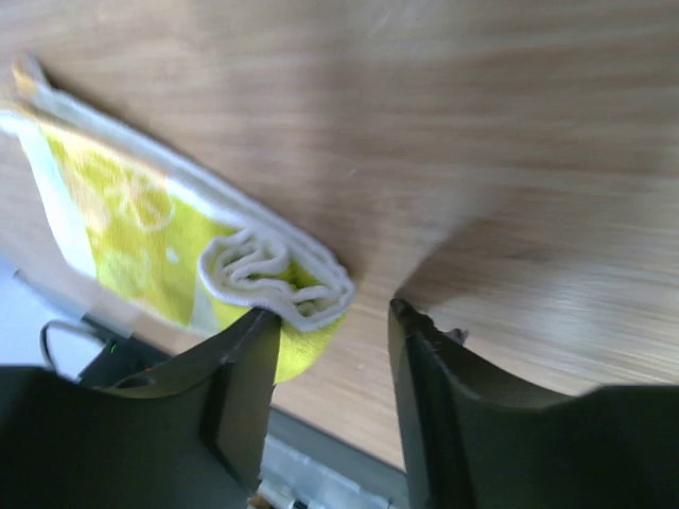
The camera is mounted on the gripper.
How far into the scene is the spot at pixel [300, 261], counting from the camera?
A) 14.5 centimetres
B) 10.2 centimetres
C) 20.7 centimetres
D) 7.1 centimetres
A
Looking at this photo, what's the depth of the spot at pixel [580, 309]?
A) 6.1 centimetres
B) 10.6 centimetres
B
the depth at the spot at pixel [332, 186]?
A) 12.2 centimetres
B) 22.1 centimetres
A
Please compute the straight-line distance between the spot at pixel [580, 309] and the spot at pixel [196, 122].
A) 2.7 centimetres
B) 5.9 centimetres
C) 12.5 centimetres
C
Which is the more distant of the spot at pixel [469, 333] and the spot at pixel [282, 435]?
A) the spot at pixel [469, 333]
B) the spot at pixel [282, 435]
B
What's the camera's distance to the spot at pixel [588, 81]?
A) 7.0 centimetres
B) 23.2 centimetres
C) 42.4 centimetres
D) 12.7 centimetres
A
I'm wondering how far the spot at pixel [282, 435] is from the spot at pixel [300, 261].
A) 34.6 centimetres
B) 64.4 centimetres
A
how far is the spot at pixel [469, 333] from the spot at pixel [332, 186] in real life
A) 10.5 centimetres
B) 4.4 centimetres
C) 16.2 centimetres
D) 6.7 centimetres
D
